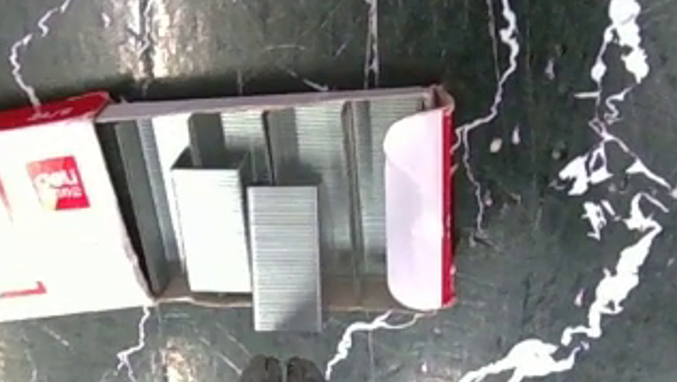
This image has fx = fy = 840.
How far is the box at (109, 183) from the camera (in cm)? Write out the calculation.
Real size ≈ 4.0 cm
Endpoints: (106, 94), (114, 307)
Size in pixels = √((114 - 106)² + (307 - 94)²) = 213 px
Distance from the camera = focal length × real size / size in pixels = 840 × 4.0 / 213 = 15.8 cm
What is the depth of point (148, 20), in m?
0.14
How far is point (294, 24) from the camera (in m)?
0.14
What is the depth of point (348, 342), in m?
0.17
